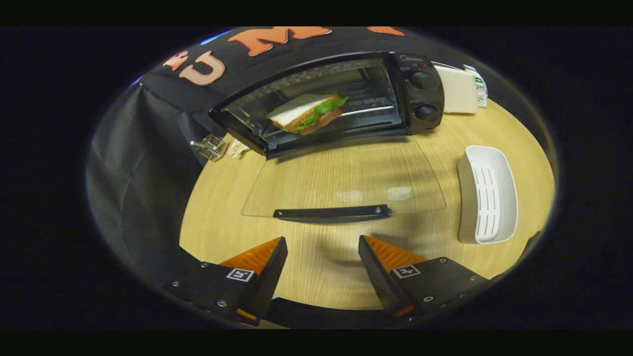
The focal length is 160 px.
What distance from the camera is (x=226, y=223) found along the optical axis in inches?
13.65

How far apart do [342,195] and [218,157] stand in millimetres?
574

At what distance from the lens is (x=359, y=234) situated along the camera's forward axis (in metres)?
0.203

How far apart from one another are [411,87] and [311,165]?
0.768ft

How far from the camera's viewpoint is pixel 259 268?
89 millimetres

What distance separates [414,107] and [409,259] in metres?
0.221

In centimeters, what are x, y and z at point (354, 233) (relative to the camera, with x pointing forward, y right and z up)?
(20.6, 4.5, -7.5)

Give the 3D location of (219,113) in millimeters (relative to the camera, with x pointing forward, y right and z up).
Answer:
(226, -183, 147)

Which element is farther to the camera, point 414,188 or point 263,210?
point 263,210

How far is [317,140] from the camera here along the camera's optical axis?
29.8 centimetres

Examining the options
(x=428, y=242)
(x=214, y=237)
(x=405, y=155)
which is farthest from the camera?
(x=214, y=237)

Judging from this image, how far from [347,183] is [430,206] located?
13.3 cm

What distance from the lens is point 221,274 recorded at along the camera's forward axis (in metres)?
0.067

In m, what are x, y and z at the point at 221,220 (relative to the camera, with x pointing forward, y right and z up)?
(0.360, -0.260, -0.109)

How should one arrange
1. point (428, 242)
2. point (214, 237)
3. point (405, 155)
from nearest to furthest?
point (428, 242), point (405, 155), point (214, 237)

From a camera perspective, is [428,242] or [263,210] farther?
[263,210]

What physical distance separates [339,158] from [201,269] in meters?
0.271

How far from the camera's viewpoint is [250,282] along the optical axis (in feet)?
0.215

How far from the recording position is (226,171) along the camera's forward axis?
1.585ft

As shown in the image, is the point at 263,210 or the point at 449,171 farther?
the point at 263,210

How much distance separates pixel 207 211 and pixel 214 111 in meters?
0.368

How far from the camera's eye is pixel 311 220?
0.233 m

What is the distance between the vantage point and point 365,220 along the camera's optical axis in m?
0.207
